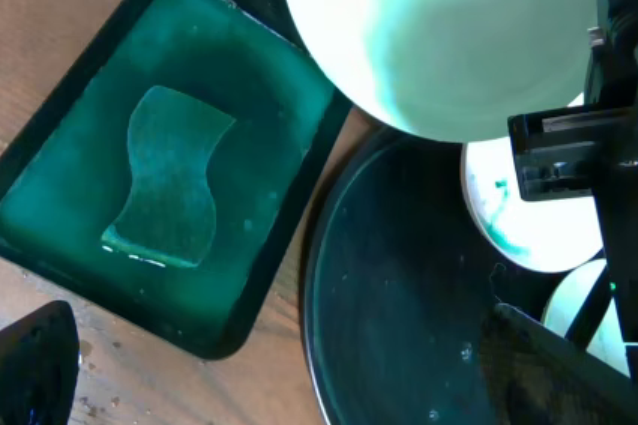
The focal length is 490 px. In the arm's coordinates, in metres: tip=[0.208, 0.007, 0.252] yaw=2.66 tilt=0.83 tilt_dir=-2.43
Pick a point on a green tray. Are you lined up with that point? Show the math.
Green tray: at (141, 195)
Spot straight below the gripper: (129, 312)
Offset right in the picture ≈ 0.000 m
Offset up in the picture ≈ 0.078 m
Picture right, in the arm's axes = (cos(yaw), sin(yaw)) = (cos(2.66), sin(2.66)) = (-0.886, 0.463)
Picture up, in the arm's axes = (-sin(yaw), cos(yaw)) = (-0.463, -0.886)
Move = offset right * picture right + offset up * picture up = 0.000 * (-0.886, 0.463) + 0.078 * (-0.463, -0.886) = (-0.036, -0.069) m
New position = tip + move = (0.208, 0.007) + (-0.036, -0.069) = (0.172, -0.062) m
Length of the move = sqrt((-0.036)^2 + (-0.069)^2) = 0.078 m
Lined up (within 0.02 m)? 0.078 >= 0.02, so no
